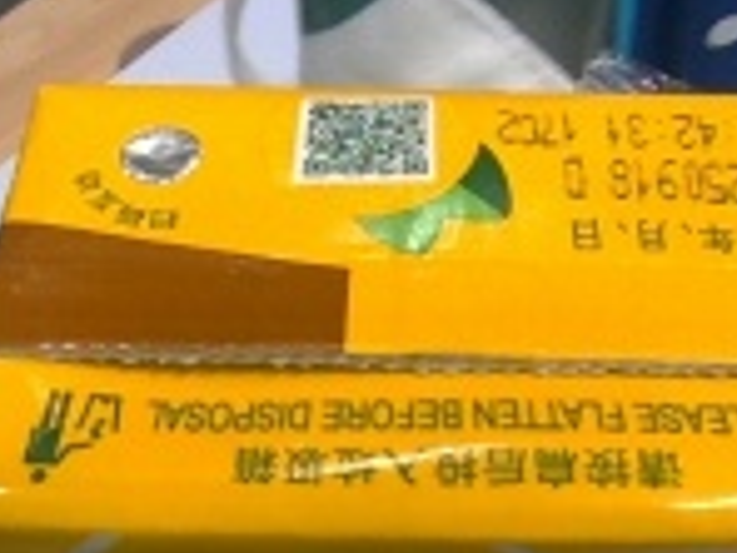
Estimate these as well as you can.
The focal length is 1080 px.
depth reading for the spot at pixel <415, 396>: 3 in
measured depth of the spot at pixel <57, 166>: 3 in
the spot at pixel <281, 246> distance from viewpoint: 3 in
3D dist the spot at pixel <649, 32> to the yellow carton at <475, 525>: 7 in
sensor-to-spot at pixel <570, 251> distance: 3 in
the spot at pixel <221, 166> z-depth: 3 in
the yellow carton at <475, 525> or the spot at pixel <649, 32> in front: the yellow carton at <475, 525>
